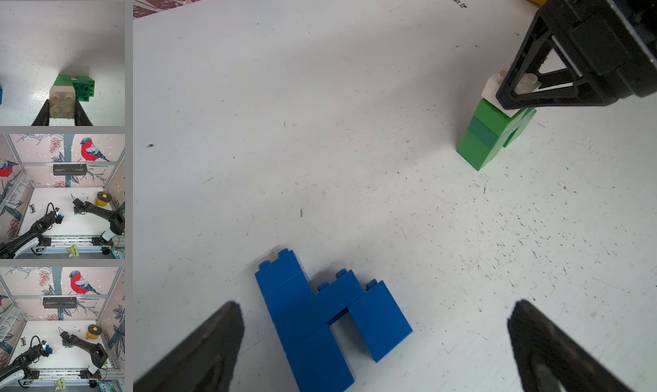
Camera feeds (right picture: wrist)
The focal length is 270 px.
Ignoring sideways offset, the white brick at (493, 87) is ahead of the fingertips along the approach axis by 168mm.
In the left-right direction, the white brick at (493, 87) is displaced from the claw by 100mm right.
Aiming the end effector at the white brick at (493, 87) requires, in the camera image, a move up.
